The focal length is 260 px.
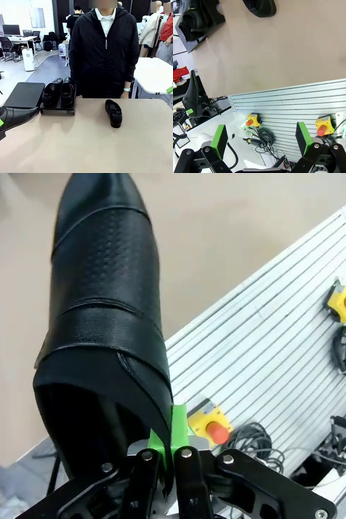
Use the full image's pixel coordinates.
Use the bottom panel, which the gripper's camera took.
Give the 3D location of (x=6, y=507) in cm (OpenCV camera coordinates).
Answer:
(-99.9, 96.9, 112.2)

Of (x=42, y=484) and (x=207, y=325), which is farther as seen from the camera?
(x=42, y=484)

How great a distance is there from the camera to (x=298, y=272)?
60.8 cm

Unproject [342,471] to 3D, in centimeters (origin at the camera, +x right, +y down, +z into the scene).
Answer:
(53.2, 38.6, 62.9)

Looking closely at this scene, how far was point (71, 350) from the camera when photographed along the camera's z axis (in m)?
0.117

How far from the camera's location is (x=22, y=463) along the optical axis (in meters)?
1.196

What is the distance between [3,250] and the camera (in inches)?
12.18

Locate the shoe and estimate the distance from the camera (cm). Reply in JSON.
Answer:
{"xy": [106, 316], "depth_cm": 12.8}

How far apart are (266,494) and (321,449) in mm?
811

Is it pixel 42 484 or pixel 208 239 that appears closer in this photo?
pixel 208 239

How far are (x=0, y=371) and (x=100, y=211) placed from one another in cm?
30.4

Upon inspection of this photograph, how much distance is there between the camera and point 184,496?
8.8 centimetres

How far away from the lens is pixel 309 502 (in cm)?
7.8

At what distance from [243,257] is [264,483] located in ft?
1.276

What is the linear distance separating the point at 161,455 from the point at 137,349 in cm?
5.3

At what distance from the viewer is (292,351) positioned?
0.634m

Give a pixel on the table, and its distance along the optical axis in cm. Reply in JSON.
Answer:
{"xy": [225, 246], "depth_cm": 40.1}

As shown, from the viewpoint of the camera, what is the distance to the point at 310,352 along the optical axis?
25.71 inches

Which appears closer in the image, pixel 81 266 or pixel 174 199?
pixel 81 266
